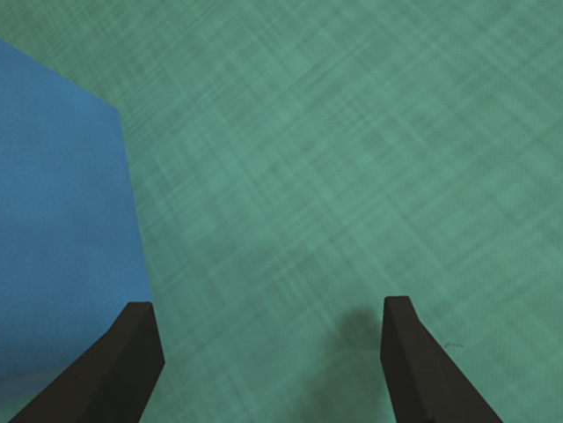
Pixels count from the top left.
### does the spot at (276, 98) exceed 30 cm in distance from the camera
no

